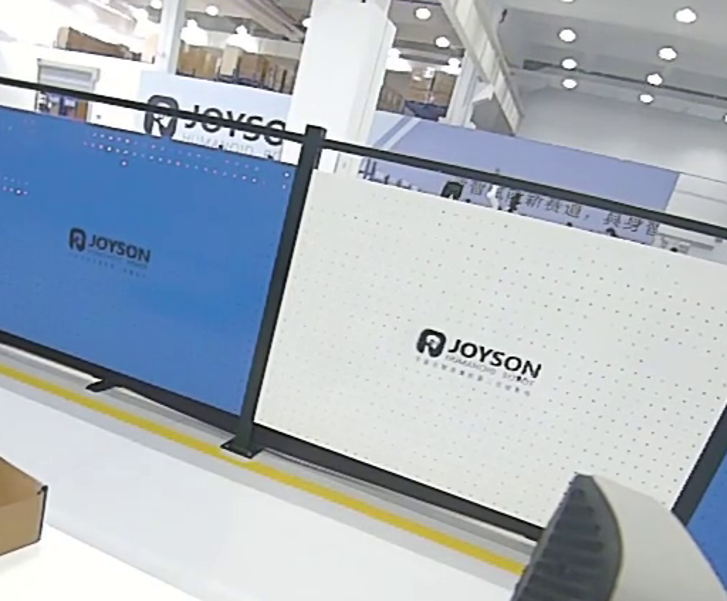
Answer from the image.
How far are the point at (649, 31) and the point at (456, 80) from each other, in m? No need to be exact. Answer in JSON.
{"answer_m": 1.4}
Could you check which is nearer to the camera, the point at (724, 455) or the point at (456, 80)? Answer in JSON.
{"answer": "point at (724, 455)"}
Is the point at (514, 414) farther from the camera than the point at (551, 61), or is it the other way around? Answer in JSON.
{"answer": "point at (551, 61)"}
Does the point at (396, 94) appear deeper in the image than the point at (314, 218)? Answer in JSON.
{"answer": true}
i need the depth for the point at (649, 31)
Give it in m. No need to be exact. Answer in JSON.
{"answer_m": 5.8}
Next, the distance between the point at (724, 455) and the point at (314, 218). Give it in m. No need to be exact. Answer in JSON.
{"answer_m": 1.0}
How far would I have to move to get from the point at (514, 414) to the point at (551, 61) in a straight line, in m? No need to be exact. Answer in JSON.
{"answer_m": 5.5}
